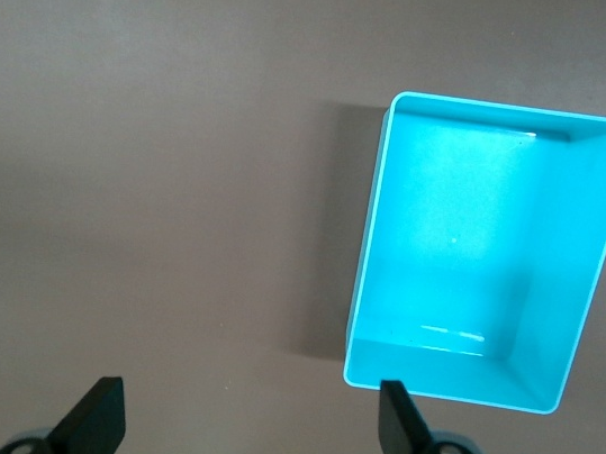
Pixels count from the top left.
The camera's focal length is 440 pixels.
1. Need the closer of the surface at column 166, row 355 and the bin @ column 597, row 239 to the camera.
bin @ column 597, row 239
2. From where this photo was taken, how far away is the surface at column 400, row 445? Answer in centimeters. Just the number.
12.1
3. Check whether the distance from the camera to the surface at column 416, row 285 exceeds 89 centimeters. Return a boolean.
false
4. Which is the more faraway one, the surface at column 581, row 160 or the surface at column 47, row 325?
surface at column 47, row 325
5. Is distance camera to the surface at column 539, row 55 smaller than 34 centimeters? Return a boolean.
false
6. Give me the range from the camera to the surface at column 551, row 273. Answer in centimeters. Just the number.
52.2
